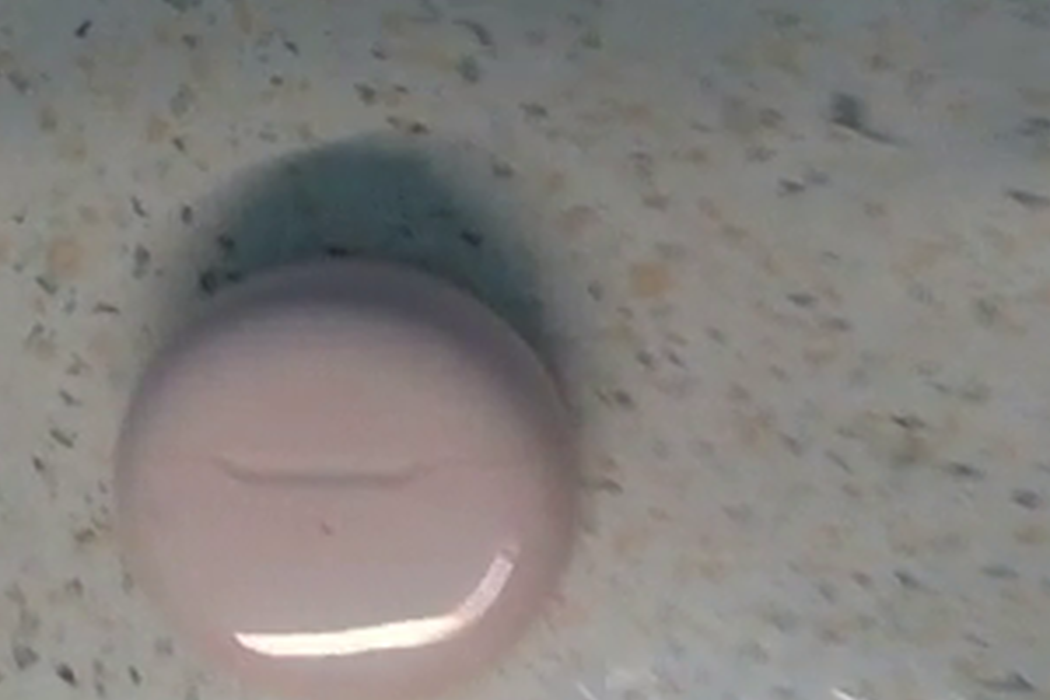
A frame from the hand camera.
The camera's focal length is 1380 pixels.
Operator: If this photo were rotated 360 degrees, which side would the pale pink charging case at (x=344, y=467) be on, left or right?
(A) right (B) left
Robot: (B)
Operator: If the pale pink charging case at (x=344, y=467) were knocked straight sideways toward the closer of the photo's left and right edges, which edge would it head for, right or left?
(A) left (B) right
Robot: (A)
